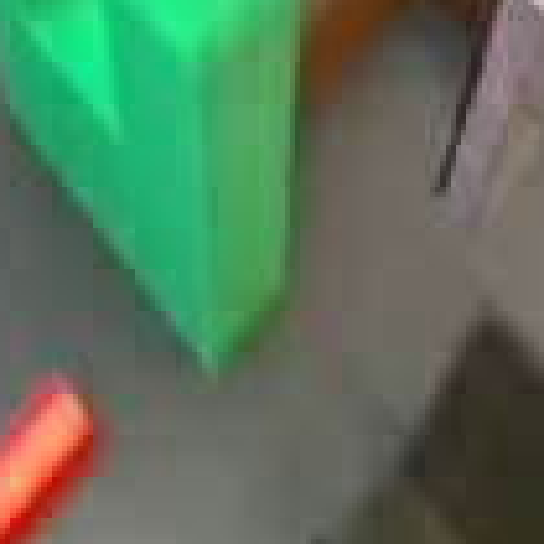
Guess how far the spot at pixel 520,287 is from the lens. (Unit: m)
0.247

In terms of depth, which comes first from the camera: the spot at pixel 406,385 or the spot at pixel 479,7?
spot at pixel 406,385

Report the depth value at the spot at pixel 380,432. (Unit: m)
0.228

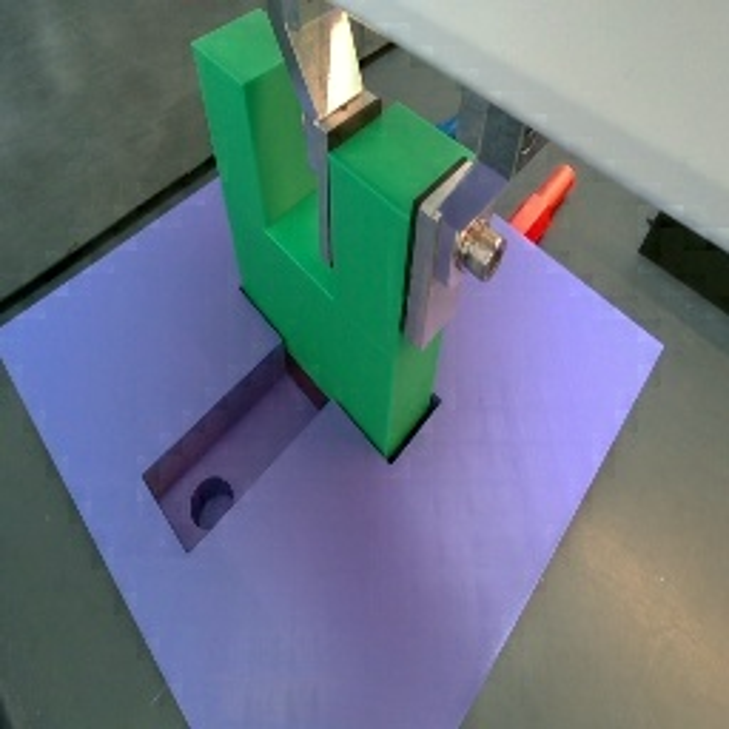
Guess how far the spot at pixel 229,192 is from the lens. (Unit: m)
0.187

In terms of depth, which comes first from the camera: the spot at pixel 599,217 or the spot at pixel 81,545?
spot at pixel 81,545

Report the depth value at the spot at pixel 58,317. (Unit: m)
0.211

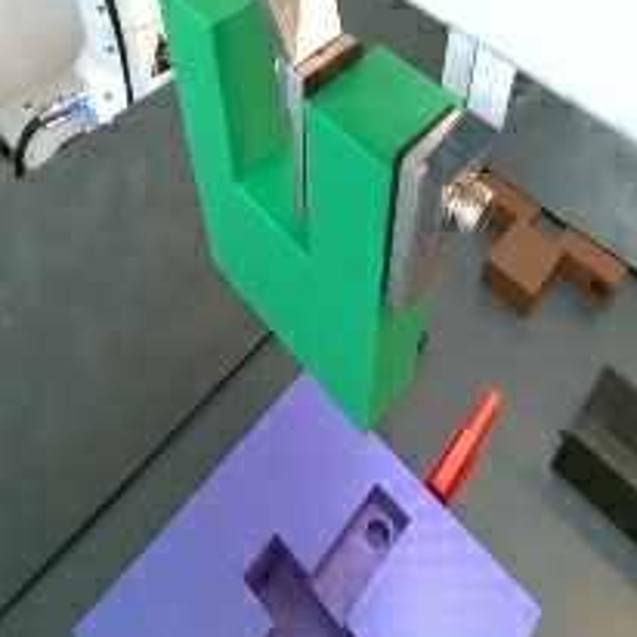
Guess how far the spot at pixel 91,629 is from the lens. (Unit: m)
0.325

In terms of depth, which comes first from the camera: the spot at pixel 187,496 or the spot at pixel 286,159?
spot at pixel 286,159

Report the depth value at the spot at pixel 119,298. (Unit: m)
0.427

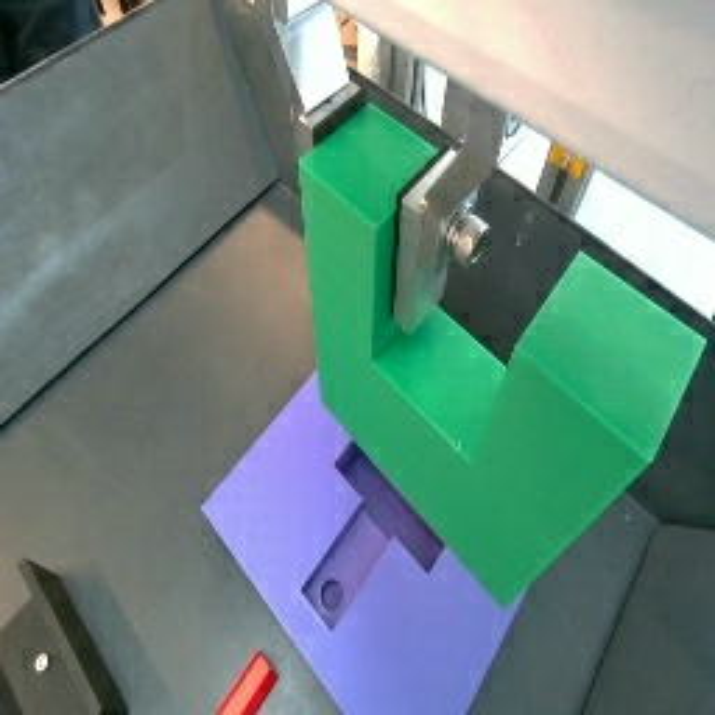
Guess how far the spot at pixel 115,146 is from the lens. (Unit: m)
0.499

In terms of depth, which comes first from the camera: the spot at pixel 445,674 or the spot at pixel 370,532?
spot at pixel 445,674

Report the depth value at the spot at pixel 367,132. (Unit: m)
0.131

